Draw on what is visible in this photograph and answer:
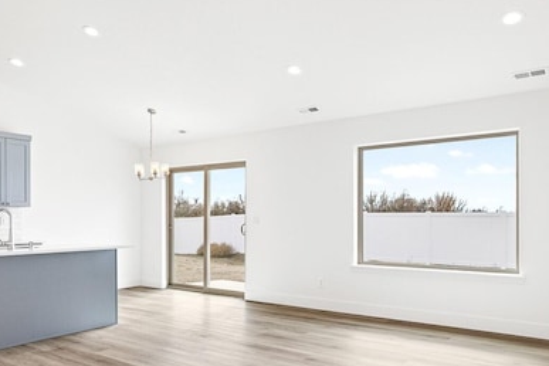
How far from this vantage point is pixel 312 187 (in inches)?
252

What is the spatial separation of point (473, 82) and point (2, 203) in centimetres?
573

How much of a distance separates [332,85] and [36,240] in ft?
15.5

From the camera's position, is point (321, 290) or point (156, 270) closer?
point (321, 290)

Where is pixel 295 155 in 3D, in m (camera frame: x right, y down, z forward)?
(0.28, -0.36, 6.59)

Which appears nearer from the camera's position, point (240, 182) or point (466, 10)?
point (466, 10)

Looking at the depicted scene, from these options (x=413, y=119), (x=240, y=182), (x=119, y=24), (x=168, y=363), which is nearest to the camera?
(x=168, y=363)

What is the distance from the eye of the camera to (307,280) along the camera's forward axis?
20.9 ft

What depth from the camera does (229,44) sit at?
4.69m

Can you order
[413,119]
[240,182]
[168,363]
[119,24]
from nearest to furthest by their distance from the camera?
[168,363], [119,24], [413,119], [240,182]

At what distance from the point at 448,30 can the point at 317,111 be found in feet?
7.22

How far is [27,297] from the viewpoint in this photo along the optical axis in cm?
431

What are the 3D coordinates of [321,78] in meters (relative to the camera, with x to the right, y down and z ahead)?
(0.48, -1.09, 5.18)

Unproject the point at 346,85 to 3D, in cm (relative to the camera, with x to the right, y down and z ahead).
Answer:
(77, -104, 528)

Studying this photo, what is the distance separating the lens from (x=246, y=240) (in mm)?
7018

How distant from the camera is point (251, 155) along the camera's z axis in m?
7.05

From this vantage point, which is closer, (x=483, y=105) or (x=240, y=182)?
(x=483, y=105)

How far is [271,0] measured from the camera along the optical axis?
3.91 m

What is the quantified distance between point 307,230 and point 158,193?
3.11m

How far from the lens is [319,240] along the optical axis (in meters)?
6.27

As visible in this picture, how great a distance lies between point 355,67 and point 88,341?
378cm

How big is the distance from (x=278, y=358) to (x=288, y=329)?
3.58 feet

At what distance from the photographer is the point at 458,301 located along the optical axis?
206 inches
